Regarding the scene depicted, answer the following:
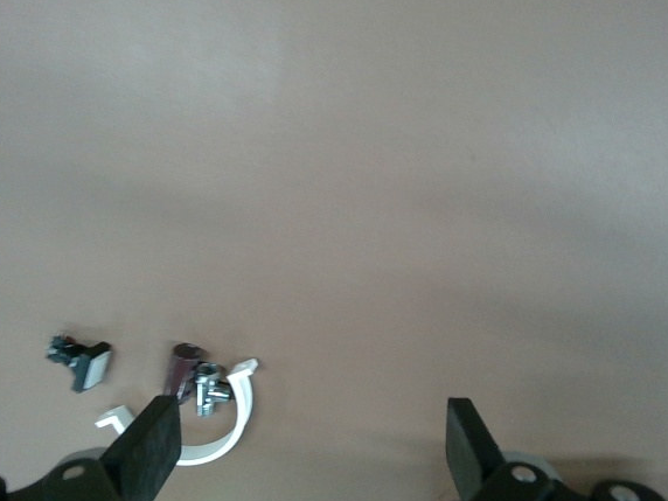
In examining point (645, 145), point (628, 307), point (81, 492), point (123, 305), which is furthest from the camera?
point (123, 305)

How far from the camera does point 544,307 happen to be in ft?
1.478

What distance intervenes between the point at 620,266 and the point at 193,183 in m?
0.426

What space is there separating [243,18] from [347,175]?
6.63 inches

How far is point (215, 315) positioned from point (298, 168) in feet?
0.596

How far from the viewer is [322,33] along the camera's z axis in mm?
402

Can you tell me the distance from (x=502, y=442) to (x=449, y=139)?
1.099 feet

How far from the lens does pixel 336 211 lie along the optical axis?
1.456ft

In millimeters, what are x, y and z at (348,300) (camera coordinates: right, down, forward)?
(15, 52, 467)

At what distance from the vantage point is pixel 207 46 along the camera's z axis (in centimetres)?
41.3

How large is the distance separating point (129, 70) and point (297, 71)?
6.28 inches

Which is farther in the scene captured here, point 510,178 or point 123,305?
point 123,305

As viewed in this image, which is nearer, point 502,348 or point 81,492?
point 81,492

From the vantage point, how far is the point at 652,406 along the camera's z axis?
1.539ft

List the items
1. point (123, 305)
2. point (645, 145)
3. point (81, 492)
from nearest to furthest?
point (81, 492) → point (645, 145) → point (123, 305)

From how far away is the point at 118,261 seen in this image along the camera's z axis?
479 millimetres

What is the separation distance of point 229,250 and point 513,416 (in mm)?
352

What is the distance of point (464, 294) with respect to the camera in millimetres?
455

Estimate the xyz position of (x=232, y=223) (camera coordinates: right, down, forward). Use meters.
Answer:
(-0.101, -0.027, 0.456)

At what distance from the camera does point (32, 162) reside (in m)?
0.458

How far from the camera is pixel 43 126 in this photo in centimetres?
44.7

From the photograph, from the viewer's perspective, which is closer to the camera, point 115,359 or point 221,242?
point 221,242

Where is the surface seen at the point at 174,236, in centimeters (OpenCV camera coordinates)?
(-16.3, -1.4, 46.5)
